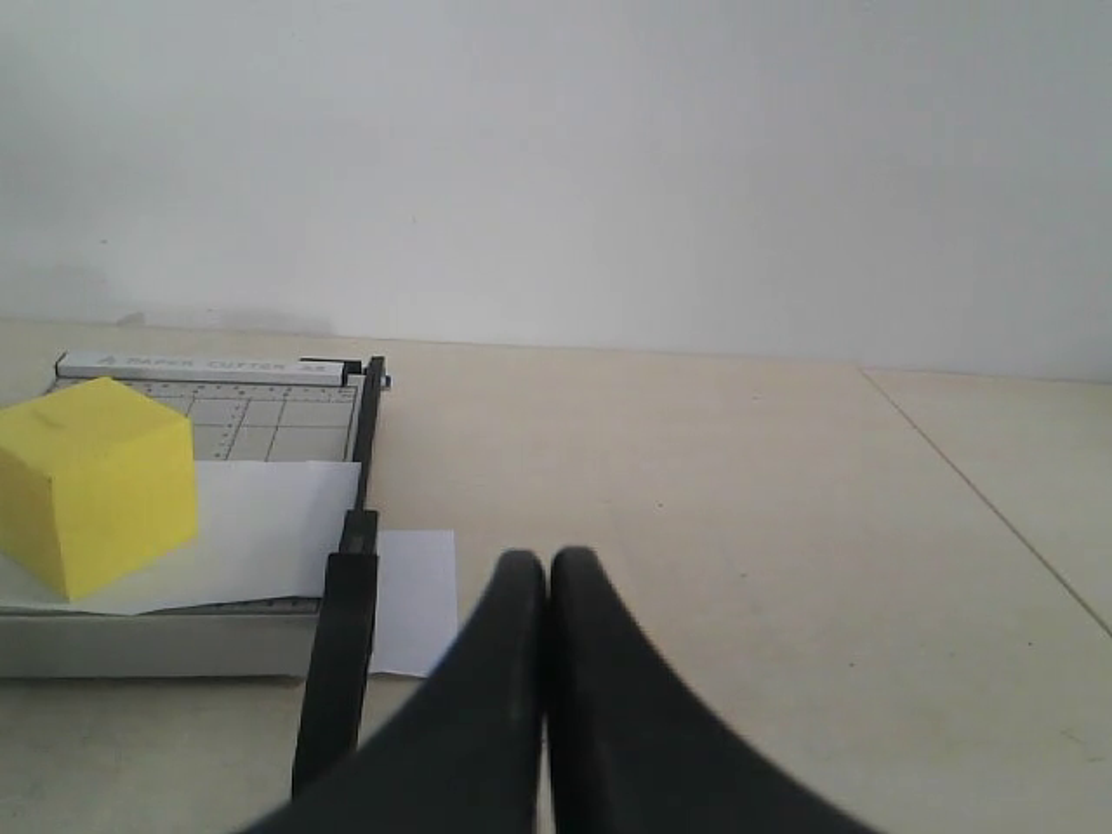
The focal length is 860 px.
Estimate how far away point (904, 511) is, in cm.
54.1
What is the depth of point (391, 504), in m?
0.491
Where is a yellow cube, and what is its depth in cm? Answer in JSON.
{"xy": [98, 473], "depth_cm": 33.9}
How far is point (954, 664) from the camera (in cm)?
42.7
